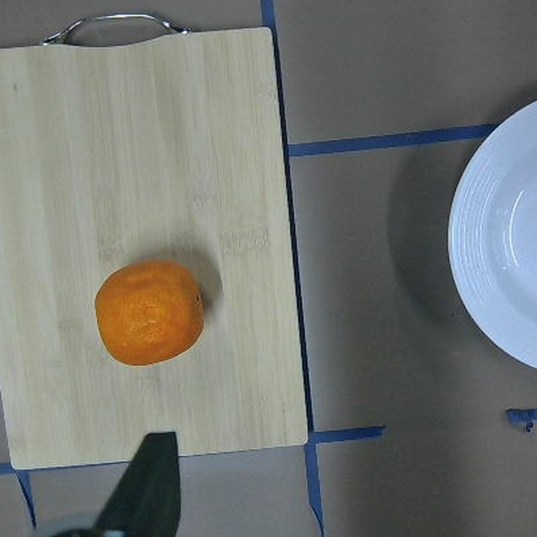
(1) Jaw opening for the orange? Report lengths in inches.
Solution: About 2.9 in across.
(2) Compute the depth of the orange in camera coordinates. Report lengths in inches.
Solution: Close to 17.0 in.
